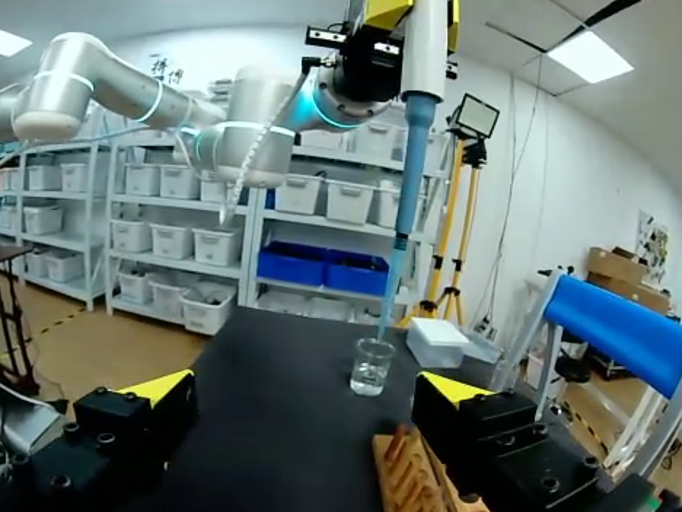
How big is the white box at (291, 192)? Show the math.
Actual size: about 24.5 cm
Edge pixels: (276, 191), (316, 196)
Size in pixels = sqrt((316 - 276)^2 + (196 - 191)^2) = 40 px
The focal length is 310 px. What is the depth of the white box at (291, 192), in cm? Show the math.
Depth = focal length * actual size / size in pixels = 310 * 24.5 / 40 = 189.9 cm
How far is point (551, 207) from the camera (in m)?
2.239
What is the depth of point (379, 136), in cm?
175.7
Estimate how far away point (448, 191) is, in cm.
168.8
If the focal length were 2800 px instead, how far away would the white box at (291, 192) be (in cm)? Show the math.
Depth = focal length * actual size / size in pixels = 2800 * 24.5 / 40 = 1715.0 cm
